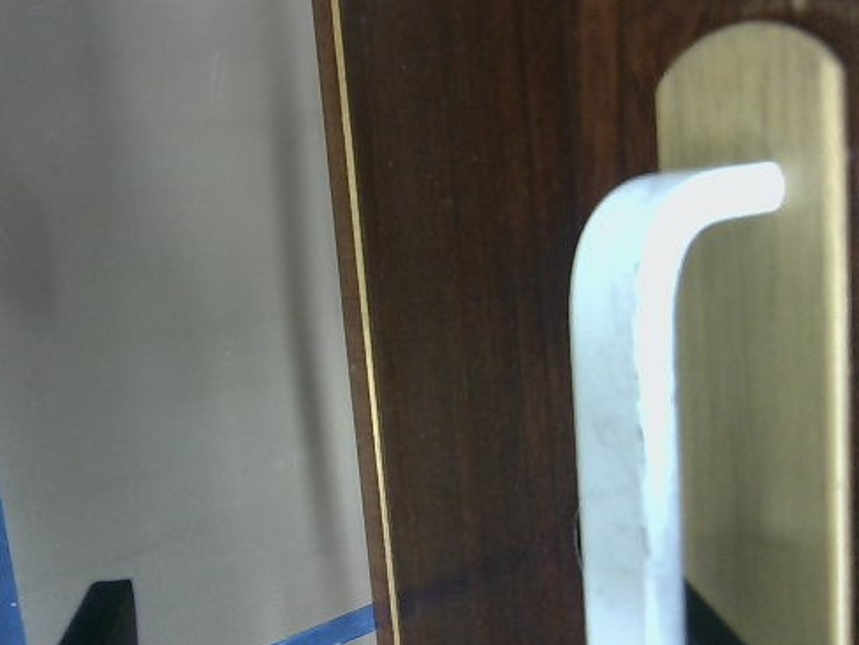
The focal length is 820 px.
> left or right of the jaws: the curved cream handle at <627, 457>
right
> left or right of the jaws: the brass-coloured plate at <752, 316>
right
